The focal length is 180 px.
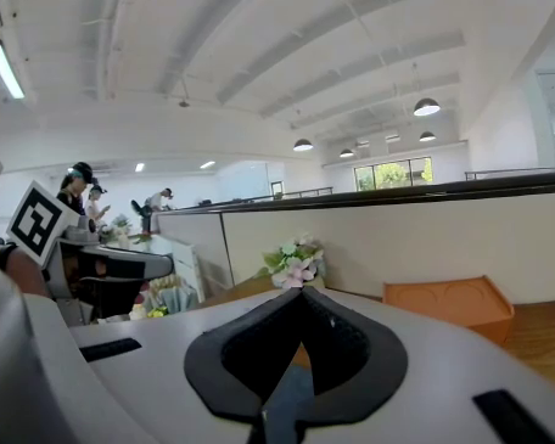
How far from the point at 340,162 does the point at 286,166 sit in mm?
1687

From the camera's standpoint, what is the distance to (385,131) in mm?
4360

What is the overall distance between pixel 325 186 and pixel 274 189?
1.578m

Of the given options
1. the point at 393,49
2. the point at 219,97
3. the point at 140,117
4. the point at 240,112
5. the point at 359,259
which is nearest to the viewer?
the point at 359,259

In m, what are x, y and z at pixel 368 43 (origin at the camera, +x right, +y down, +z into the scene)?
(1.487, -3.073, 2.027)

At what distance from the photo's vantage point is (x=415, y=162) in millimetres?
3992

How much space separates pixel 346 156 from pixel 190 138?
170.24 inches

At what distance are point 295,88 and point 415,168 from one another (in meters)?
3.833

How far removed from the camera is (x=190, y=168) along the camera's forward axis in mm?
4454

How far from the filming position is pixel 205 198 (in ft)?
15.298

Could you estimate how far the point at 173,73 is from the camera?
2.500 metres

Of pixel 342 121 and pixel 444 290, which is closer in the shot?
pixel 444 290

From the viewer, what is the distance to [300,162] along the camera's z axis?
5296mm

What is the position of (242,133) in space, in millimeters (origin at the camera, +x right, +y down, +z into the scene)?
(-925, -2218, 4308)

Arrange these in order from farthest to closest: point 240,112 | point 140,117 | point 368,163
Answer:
point 368,163, point 240,112, point 140,117

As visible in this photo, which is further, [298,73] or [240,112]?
[240,112]

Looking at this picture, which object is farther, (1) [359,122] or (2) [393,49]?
(1) [359,122]

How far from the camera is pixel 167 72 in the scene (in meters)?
2.454

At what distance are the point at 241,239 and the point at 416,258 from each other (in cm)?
68.9

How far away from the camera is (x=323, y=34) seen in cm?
191.9

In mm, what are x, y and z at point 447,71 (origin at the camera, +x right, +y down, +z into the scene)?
(3422, -3024, 1999)

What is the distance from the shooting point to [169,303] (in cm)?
93.9

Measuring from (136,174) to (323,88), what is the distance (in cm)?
479.1
